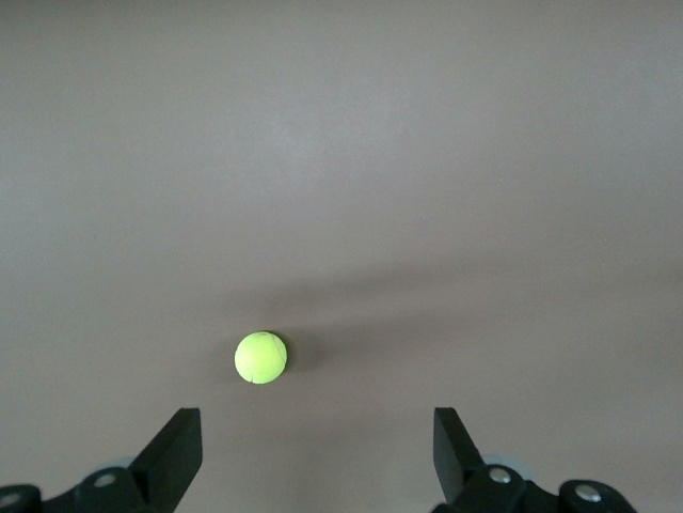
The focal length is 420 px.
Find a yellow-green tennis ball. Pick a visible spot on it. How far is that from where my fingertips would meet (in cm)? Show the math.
Where the fingertips would meet: at (318, 417), depth ≈ 16.4 cm
Yellow-green tennis ball: at (261, 352), depth ≈ 52.2 cm
Ahead = object depth - fingertip depth = 52.2 - 16.4 = 35.8 cm
Right of the fingertips ≈ -9.4 cm
Down from the fingertips ≈ 5.3 cm
Straight-line distance = sqrt(ahead^2 + right^2 + down^2) = sqrt(35.8^2 + (-9.4)^2 + 5.3^2) = 37.4 cm
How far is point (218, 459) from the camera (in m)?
0.60
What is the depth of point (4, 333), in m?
0.56
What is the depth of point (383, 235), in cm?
55.4
